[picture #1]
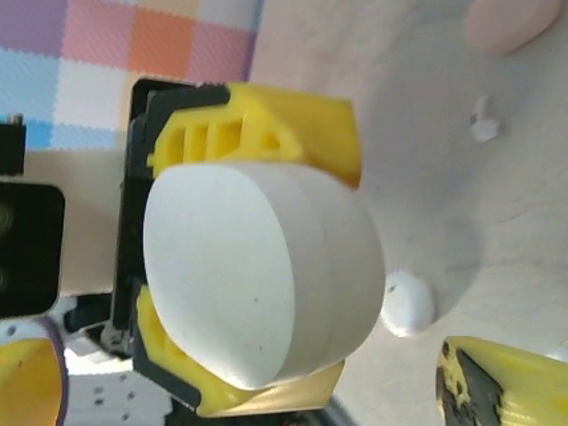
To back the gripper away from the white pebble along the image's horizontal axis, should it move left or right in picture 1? left
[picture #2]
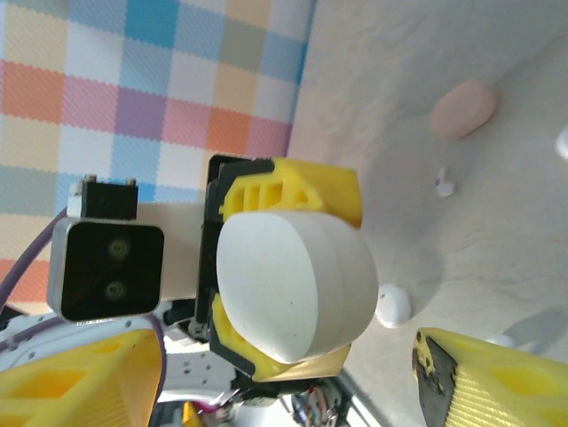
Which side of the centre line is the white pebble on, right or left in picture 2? right
